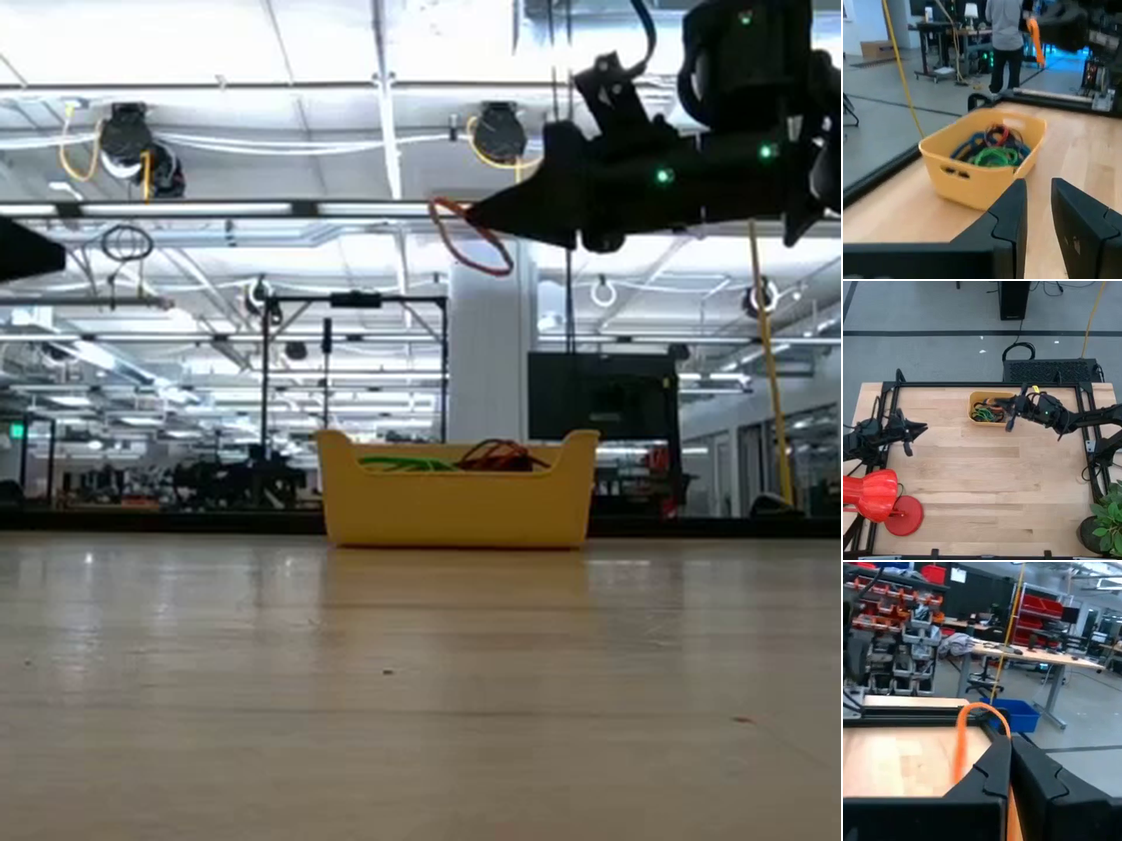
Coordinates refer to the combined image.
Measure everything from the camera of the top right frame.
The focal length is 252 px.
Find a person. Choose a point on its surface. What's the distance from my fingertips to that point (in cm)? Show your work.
Where the fingertips would meet: pixel (1037, 186), depth ≈ 11.0 cm
Person: pixel (1006, 39), depth ≈ 299.6 cm
Forward = object depth − fingertip depth = 299.6 − 11.0 = 288.6 cm
Right of the fingertips ≈ -10.5 cm
Down from the fingertips ≈ -125.2 cm
Distance = √(forward² + right² + down²) = √(288.6² + (-10.5)² + (-125.2)²) = 314.8 cm
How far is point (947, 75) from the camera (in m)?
4.439
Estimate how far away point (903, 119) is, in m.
2.828
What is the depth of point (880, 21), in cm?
545.9
